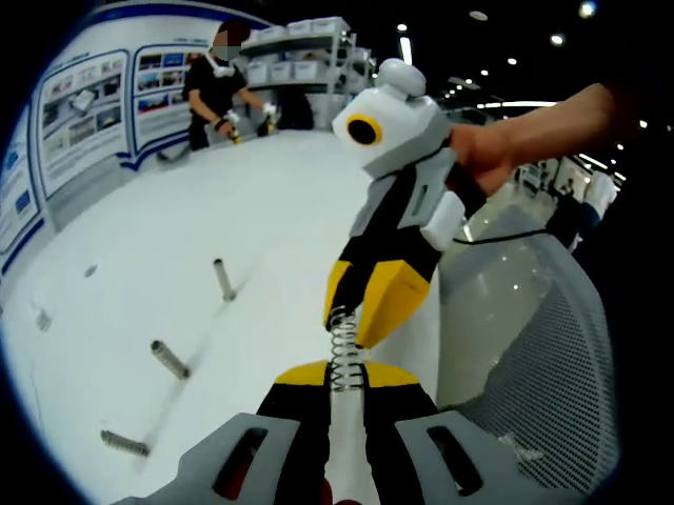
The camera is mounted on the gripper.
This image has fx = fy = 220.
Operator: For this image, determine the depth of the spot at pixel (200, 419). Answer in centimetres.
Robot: 13.2 centimetres.
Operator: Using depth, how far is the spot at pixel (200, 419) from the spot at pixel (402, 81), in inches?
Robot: 12.5 inches.
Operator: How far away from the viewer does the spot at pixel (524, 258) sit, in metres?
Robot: 0.202 metres.
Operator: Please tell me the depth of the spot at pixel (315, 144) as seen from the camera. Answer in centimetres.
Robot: 102.5 centimetres.
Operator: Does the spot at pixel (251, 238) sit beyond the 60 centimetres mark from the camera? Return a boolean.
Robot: False
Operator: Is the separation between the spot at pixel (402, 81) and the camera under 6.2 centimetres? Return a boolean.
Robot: False
